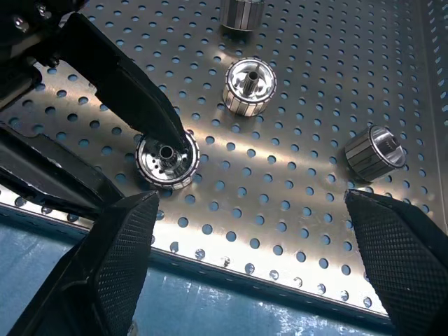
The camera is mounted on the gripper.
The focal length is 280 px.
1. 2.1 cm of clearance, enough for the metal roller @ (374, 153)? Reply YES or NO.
NO
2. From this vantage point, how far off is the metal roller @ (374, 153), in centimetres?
20 cm
